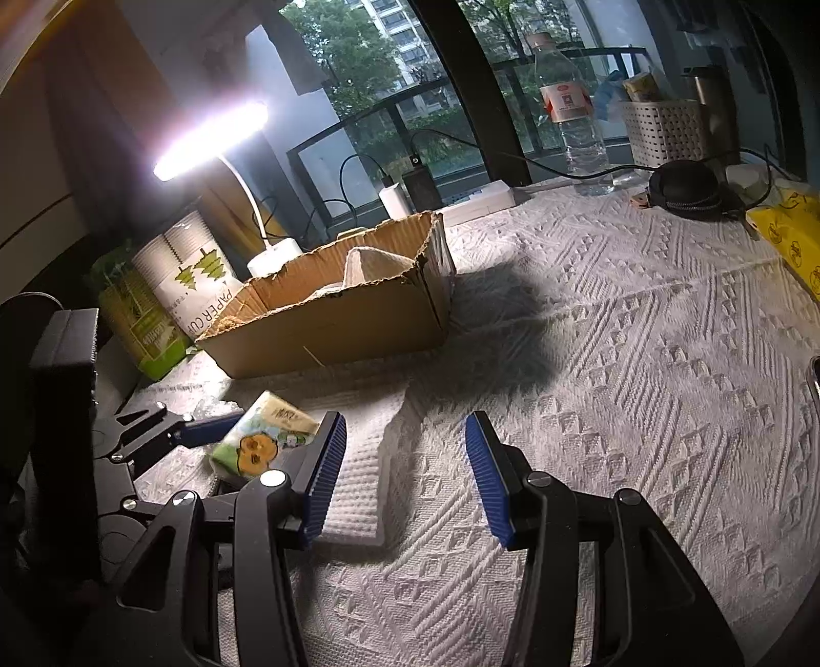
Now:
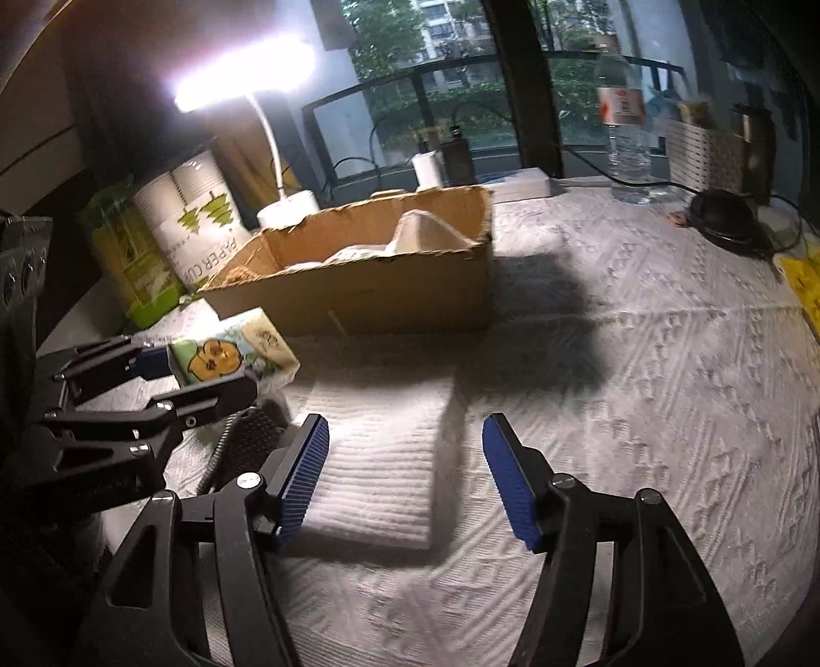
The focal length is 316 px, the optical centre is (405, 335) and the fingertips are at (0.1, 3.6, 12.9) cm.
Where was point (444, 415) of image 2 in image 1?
[393, 425]
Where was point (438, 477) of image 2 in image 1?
[393, 482]
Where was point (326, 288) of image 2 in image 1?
[295, 327]
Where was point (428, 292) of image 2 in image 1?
[379, 318]
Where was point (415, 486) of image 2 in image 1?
[365, 489]
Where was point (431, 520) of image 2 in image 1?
[381, 518]
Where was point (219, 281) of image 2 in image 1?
[213, 330]
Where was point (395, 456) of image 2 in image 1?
[351, 465]
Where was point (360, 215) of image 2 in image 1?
[330, 256]
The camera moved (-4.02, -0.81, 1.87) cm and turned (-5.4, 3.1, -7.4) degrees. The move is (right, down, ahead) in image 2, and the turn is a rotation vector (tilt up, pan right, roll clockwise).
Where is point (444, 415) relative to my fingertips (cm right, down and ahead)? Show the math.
Match in image 1: (393, 425)
Lens distortion: small
With the camera's turn undone = (393, 425) rotated by (5.4, -3.1, 7.4) degrees = (367, 391)
Shift in x = 367 - 444 = -77 px
Pixels from centre = 367 - 405 = -38 px
Depth = (focal length · move right - pixels from centre · move ahead) / shift = (316 · (-4.02) - (-38) · 1.87) / (-77) = (-1270.32 - (-71.06)) / (-77) = -1199.26 / (-77) = 15.6 cm
Right of the camera ≈ 2.0 cm
Down from the camera ≈ 4.1 cm
From the fingertips = (right, down, depth) - fingertips = (2.0, 4.1, 15.6) - (0.1, 3.6, 12.9) = (1.9, 0.5, 2.7) cm
Would closing now pinch that exact spot? no
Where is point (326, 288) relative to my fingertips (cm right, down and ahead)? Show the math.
Match in image 1: (295, 327)
Lens distortion: small
With the camera's turn undone = (295, 327) rotated by (5.4, -3.1, 7.4) degrees = (278, 281)
Shift in x = 278 - 326 = -48 px
Pixels from centre = 278 - 405 = -127 px
Depth = (focal length · move right - pixels from centre · move ahead) / shift = (316 · (-4.02) - (-127) · 1.87) / (-48) = (-1270.32 - (-237.49)) / (-48) = -1032.83 / (-48) = 21.5 cm
Right of the camera ≈ -5.5 cm
Down from the camera ≈ -3.3 cm
From the fingertips = (right, down, depth) - fingertips = (-5.5, -3.3, 21.5) - (0.1, 3.6, 12.9) = (-5.6, -6.9, 8.6) cm
Would closing now pinch that exact spot? no
